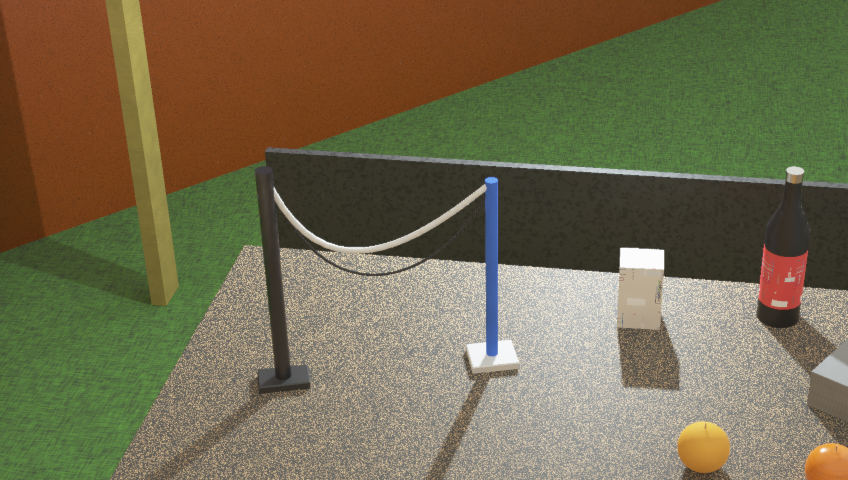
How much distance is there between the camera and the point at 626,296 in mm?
2514

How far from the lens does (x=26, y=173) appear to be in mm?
4463

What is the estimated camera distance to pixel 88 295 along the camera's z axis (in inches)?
168.72

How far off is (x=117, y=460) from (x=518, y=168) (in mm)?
1413

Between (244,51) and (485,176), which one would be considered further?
(244,51)

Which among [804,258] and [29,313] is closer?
[804,258]

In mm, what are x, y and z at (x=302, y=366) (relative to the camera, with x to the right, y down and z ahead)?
(-212, 220, 2449)

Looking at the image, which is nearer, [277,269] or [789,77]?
[277,269]

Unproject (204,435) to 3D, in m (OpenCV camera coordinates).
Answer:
(-0.362, 0.322, 2.316)

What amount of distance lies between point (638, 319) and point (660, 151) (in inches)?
100.20

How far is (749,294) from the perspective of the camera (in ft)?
8.64

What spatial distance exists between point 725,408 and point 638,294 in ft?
0.91

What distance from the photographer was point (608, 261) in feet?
9.68

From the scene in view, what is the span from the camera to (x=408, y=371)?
2453mm

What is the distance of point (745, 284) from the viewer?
2662 millimetres

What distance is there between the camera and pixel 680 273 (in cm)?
293.2

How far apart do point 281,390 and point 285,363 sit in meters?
0.05

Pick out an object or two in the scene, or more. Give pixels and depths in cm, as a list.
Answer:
- bottle (784, 257): 246.0 cm
